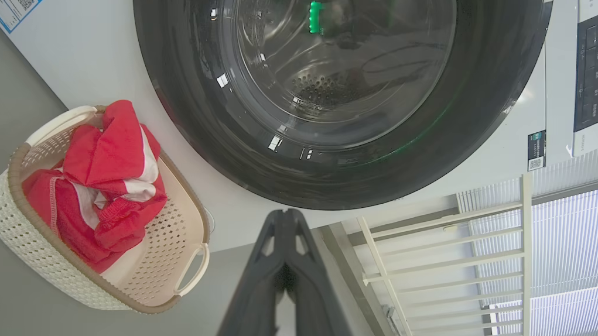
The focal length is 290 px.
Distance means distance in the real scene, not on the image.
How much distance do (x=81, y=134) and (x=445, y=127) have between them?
1.713 ft

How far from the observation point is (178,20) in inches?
14.81

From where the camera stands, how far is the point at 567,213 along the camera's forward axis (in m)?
1.467

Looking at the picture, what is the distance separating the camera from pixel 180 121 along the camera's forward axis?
43.2 cm

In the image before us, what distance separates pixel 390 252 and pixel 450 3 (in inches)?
71.69

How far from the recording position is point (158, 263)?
52.0 cm

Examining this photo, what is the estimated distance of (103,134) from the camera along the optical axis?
0.400m

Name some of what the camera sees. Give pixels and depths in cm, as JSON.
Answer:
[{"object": "basket", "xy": [38, 254], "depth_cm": 32.7}, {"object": "door", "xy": [191, 84], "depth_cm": 40.9}]

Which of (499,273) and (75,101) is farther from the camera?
(499,273)

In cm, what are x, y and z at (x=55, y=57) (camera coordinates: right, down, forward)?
(-38.9, -17.9, 44.2)

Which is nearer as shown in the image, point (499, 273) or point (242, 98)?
point (242, 98)

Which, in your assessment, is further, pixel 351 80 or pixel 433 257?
pixel 433 257

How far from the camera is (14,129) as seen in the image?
0.423 metres

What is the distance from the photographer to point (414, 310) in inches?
82.77

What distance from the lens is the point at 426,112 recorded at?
1.365 ft

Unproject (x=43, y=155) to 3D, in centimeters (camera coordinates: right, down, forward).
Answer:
(-33.6, -1.8, 35.5)

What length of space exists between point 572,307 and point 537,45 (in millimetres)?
2418

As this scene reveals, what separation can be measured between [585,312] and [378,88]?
2.557 metres
